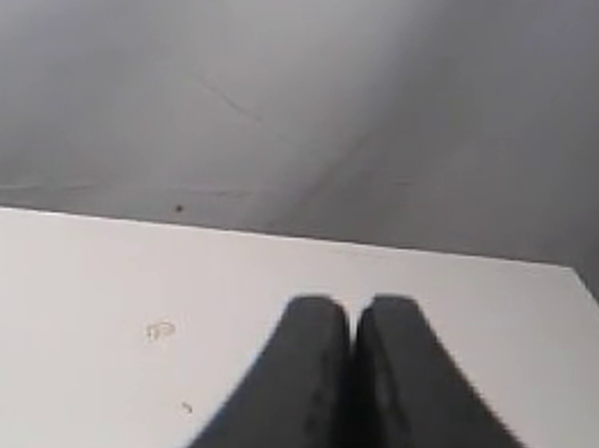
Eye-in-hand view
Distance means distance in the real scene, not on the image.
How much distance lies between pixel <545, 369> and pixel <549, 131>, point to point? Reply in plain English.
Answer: 48.2 cm or so.
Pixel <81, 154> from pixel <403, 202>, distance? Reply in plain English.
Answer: Just about 31.1 cm.
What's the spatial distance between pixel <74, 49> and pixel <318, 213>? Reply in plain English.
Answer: Just about 28.0 cm.
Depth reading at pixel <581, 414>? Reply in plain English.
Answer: Roughly 61.0 cm.
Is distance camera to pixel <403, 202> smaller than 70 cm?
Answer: no
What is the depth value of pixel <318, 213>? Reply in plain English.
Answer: 109.4 cm or so.
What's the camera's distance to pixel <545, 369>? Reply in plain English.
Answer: It's roughly 64.8 cm from the lens.
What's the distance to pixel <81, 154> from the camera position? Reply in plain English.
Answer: It's roughly 104.1 cm from the lens.
